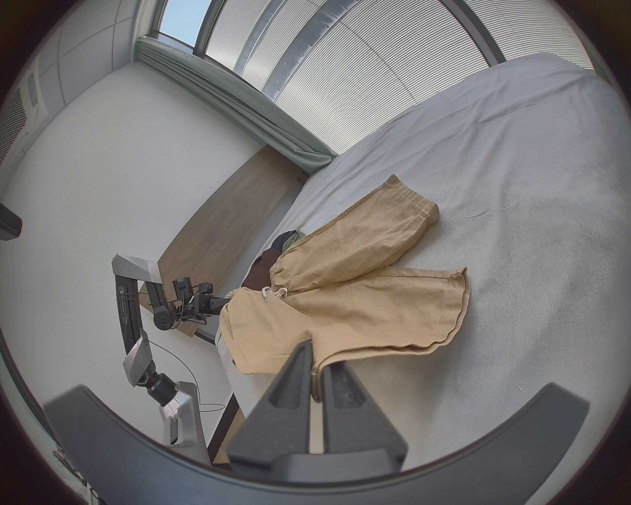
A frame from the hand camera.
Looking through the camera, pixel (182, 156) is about 92 cm away.
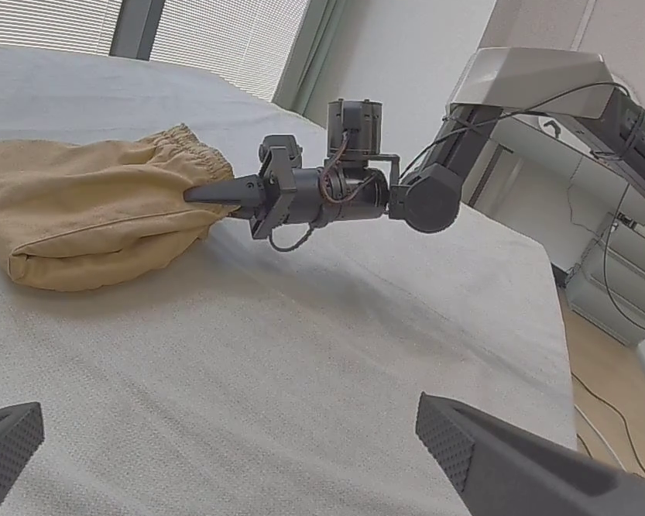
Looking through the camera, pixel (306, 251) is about 50 cm away.
